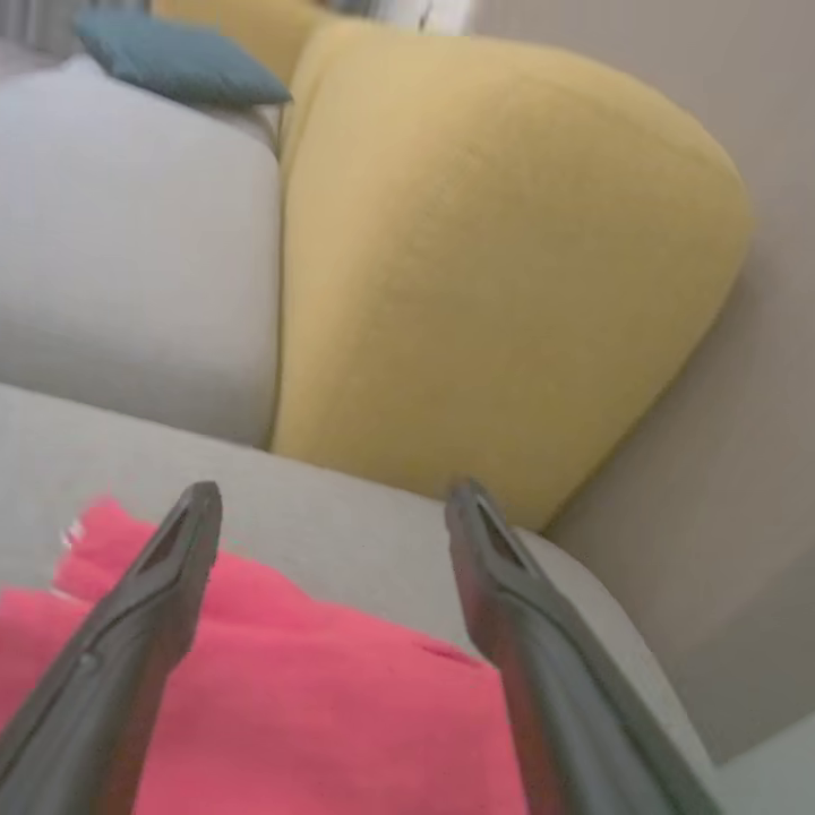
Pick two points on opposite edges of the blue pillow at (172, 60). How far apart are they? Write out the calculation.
Real size: about 51.3 cm
Endpoints: (81, 39), (284, 86)
Size in pixels = sqrt((284 - 81)^2 + (86 - 39)^2) = 208 px
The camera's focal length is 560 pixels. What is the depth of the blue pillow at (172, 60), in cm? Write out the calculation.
Depth = focal length * real size / size in pixels = 560 * 51.3 / 208 = 138.1 cm
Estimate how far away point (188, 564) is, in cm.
8.9
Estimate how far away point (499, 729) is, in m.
0.20
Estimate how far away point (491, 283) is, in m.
0.42
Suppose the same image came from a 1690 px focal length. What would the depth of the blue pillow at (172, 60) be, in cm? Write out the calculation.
Depth = focal length * real size / size in pixels = 1690 * 51.3 / 208 = 416.8 cm
